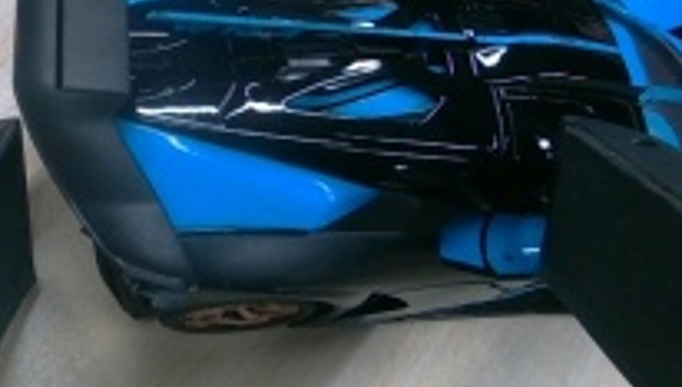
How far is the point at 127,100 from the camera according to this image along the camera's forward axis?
8.1 cm

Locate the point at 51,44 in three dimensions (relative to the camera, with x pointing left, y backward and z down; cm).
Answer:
(3.3, -7.6, -1.7)

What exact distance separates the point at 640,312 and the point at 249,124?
1.87 inches

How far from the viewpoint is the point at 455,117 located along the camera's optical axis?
0.09 m

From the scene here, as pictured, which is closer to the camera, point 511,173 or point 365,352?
point 511,173

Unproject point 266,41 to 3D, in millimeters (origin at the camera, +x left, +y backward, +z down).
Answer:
(9, -83, -18)

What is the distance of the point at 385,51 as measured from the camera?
0.290 feet

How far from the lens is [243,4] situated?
85mm

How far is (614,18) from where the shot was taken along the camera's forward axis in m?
0.11

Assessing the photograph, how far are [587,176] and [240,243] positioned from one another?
4.0cm

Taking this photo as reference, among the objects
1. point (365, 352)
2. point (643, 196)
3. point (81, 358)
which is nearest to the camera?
point (643, 196)

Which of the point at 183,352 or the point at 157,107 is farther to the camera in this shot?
the point at 183,352

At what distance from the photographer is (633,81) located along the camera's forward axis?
103 mm

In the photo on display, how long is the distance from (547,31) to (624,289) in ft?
0.11

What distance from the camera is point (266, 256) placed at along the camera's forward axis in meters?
0.09

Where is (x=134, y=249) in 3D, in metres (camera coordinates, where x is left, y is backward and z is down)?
(0.021, -0.073, 0.006)

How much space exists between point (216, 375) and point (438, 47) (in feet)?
0.19

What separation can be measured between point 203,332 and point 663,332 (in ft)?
0.19

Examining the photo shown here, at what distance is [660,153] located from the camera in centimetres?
8.8

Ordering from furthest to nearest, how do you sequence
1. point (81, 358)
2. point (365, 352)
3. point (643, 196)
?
point (365, 352)
point (81, 358)
point (643, 196)

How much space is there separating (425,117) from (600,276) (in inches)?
1.04

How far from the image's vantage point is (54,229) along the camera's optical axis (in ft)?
0.34
